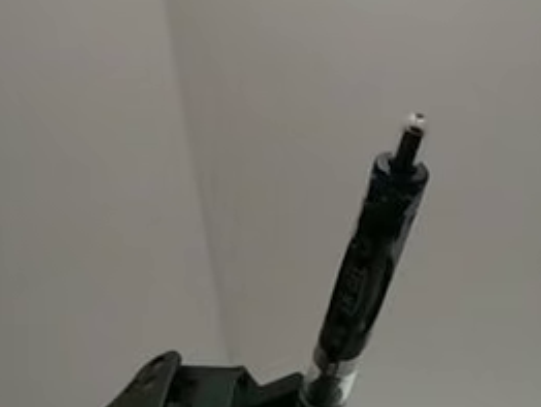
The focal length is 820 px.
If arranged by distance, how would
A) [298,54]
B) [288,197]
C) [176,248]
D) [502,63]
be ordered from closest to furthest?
1. [502,63]
2. [298,54]
3. [288,197]
4. [176,248]

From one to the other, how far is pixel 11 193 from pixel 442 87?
43.1cm

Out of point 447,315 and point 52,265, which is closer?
point 447,315

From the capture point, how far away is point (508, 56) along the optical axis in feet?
1.934

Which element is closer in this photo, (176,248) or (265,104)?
(265,104)

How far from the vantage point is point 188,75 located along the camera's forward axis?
948mm

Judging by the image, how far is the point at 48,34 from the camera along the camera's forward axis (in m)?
0.839

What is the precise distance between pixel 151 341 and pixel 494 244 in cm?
43.5

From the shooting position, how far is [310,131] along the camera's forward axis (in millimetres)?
793

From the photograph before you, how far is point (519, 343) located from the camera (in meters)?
0.647

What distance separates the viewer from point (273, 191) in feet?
2.851

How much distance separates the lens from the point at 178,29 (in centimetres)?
94.5

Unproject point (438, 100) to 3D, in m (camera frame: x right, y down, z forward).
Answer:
(0.138, -0.085, 0.654)

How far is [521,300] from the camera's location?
2.083 ft

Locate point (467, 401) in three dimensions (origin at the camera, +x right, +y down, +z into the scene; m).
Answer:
(0.174, 0.174, 0.710)

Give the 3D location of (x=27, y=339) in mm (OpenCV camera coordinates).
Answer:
(-232, 131, 840)

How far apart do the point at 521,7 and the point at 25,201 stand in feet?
1.681

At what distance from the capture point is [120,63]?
35.07 inches

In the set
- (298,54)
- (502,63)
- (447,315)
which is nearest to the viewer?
(502,63)

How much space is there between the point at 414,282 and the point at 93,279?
1.133ft

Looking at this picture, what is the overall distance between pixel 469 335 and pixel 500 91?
0.217m

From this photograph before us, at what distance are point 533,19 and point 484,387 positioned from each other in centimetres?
31.7
